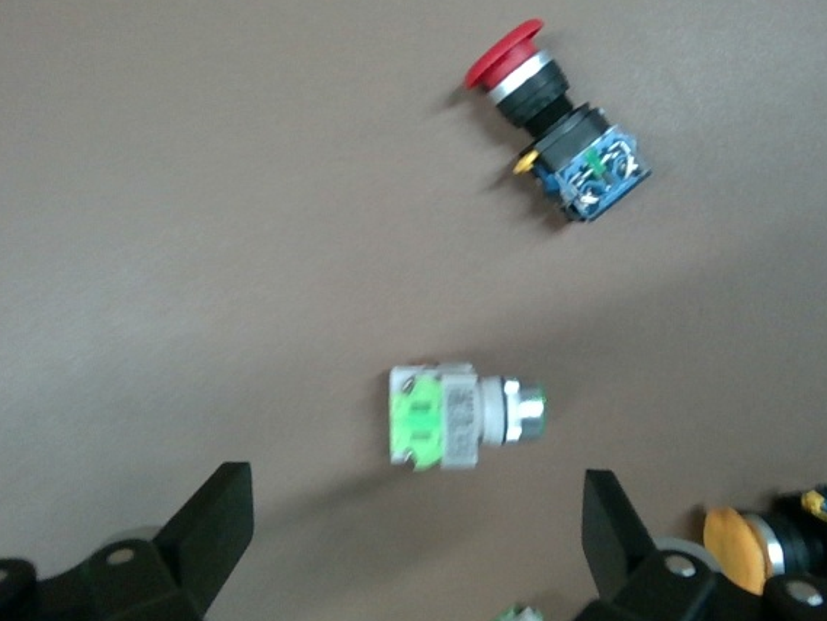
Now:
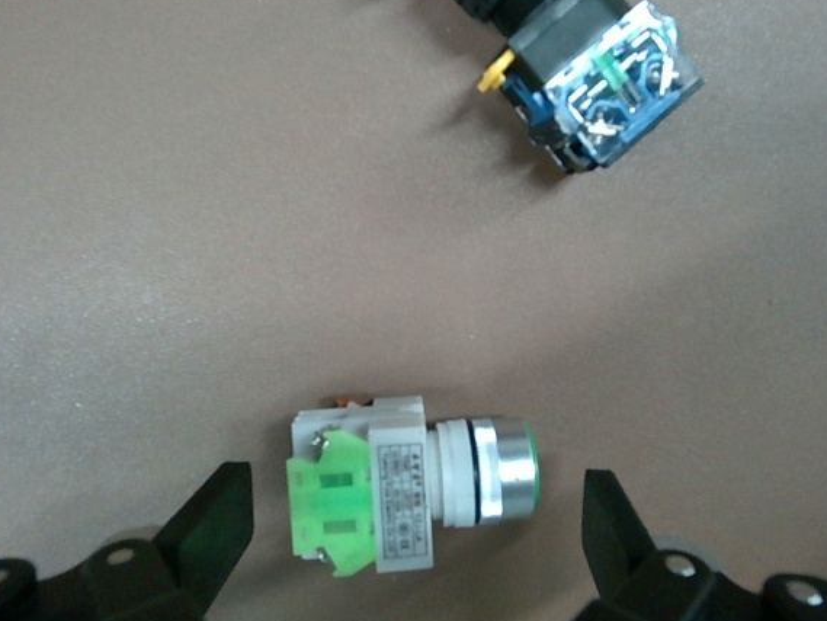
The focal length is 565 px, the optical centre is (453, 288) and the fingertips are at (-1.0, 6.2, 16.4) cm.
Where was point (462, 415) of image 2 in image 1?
[498, 373]
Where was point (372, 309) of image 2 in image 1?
[440, 303]
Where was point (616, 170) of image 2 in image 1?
[600, 220]
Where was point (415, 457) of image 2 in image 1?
[470, 392]
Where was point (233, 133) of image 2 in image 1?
[354, 188]
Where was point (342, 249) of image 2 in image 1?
[421, 265]
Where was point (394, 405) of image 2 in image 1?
[453, 365]
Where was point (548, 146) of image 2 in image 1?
[556, 204]
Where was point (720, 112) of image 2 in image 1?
[669, 184]
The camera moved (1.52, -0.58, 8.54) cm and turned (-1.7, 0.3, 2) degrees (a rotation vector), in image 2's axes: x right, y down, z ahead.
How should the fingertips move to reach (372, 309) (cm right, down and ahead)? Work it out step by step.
In image 1: (440, 303)
Lens distortion: small
With the camera's turn undone = (440, 303) rotated by (1.7, -0.3, -2) degrees = (437, 287)
Parallax in x = 437 - 372 = 65 px
Pixels from centre = 437 - 453 = -16 px
Depth = (focal length * move right - pixels from centre * move ahead) / parallax = (565 * 1.52 - (-16) * 8.54) / 65 = (858.8 - (-136.64)) / 65 = 995.44 / 65 = 15.3 cm
Right of the camera = (x - centre x) * depth / focal length = (372 - 453) * 15.3 / 565 = -2.2 cm
Down from the camera = (y - centre y) * depth / focal length = (309 - 288) * 15.3 / 565 = 0.6 cm
From the fingertips = (right, down, depth) - fingertips = (-2.2, 0.6, 15.3) - (-1.0, 6.2, 16.4) = (-1.2, -5.6, -1.1) cm
Between the fingers? no
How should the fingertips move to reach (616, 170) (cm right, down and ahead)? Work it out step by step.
In image 1: (600, 220)
Lens distortion: small
With the camera's turn undone = (600, 220) rotated by (1.7, -0.3, -2) degrees = (595, 198)
Parallax in y = 198 - 170 = 28 px
Pixels from centre = 198 - 288 = -90 px
Depth = (focal length * move down - pixels from centre * move ahead) / parallax = (565 * (-0.58) - (-90) * 8.54) / 28 = (-327.7 - (-768.6)) / 28 = 440.9 / 28 = 15.7 cm
Right of the camera = (x - centre x) * depth / focal length = (616 - 453) * 15.7 / 565 = 4.5 cm
Down from the camera = (y - centre y) * depth / focal length = (170 - 288) * 15.7 / 565 = -3.3 cm
From the fingertips = (right, down, depth) - fingertips = (4.5, -3.3, 15.7) - (-1.0, 6.2, 16.4) = (5.5, -9.5, -0.7) cm
Between the fingers? no
